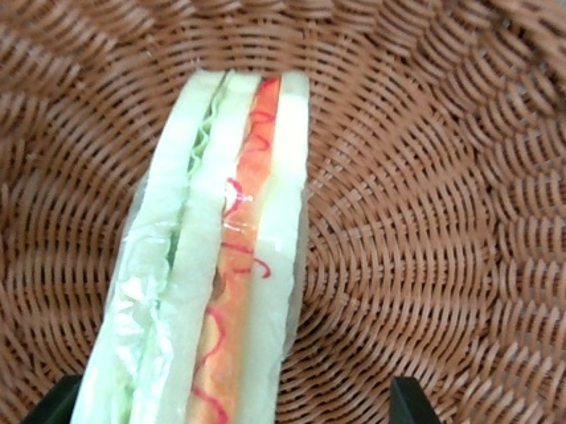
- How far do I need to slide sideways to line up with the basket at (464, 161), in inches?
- right: 3.8 inches
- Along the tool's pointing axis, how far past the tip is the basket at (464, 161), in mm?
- 83 millimetres
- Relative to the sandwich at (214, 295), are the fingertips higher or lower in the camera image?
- lower
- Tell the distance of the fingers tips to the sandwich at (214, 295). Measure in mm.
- 43 millimetres
